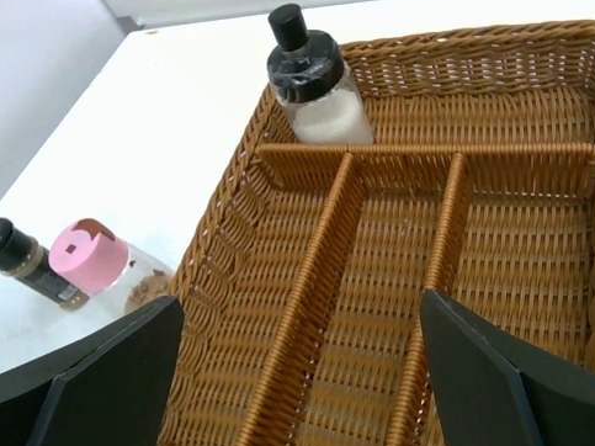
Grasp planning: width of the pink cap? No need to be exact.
54 mm

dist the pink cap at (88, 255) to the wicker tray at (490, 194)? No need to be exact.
298 mm

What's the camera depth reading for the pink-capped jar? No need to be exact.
367 mm

